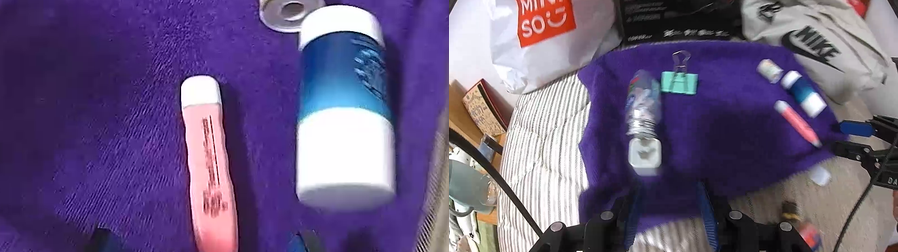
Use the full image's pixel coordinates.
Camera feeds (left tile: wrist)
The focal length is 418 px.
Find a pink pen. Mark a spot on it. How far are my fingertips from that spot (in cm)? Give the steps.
Where the fingertips would meet: pixel (207, 247), depth ~ 12.9 cm
Pink pen: pixel (213, 188), depth ~ 15.1 cm
Forward = object depth - fingertip depth = 15.1 - 12.9 = 2.2 cm
Right of the fingertips ~ 0.2 cm
Down from the fingertips ~ -1.6 cm
Total distance = sqrt(forward**2 + right**2 + down**2) = sqrt(2.2**2 + 0.2**2 + (-1.6)**2) = 2.7 cm
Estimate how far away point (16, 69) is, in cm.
19.3
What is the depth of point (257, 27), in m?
0.195
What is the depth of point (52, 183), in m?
0.168
